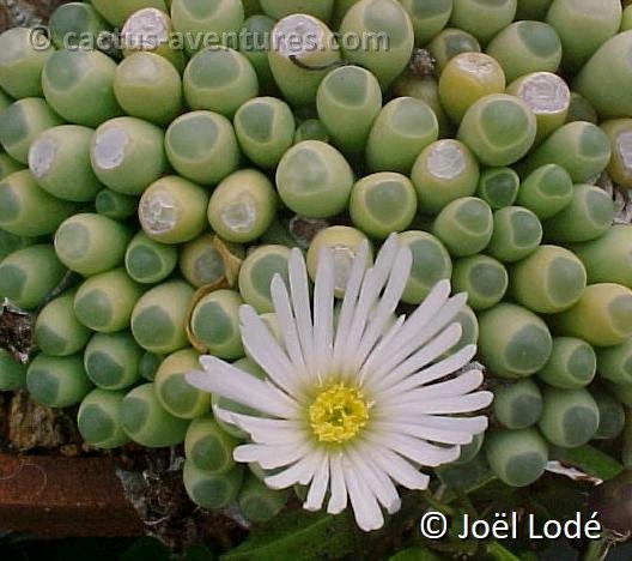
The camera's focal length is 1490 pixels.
what depth is the yellow flower center at
Measure in inches. Answer: About 6.7 inches.
how about the white daisy-like flower, is it farther than 10 inches from the camera Answer: Nope.
Find the depth of the white petal seen at (350, 302). Measure in inches. Answer: About 6.3 inches.
So how far away from us is pixel (433, 79) in this picture, in inches? Answer: About 7.0 inches.
What is the Euclidean distance between the yellow flower center seen at (338, 414) and the white petal seen at (350, 302), in inches? Answer: About 0.6 inches.
Compute the depth of pixel (390, 221) in camera coordinates. Measure in inches. Answer: About 6.6 inches.
what depth is pixel (74, 77) at
Measure in inches. Answer: About 6.8 inches.
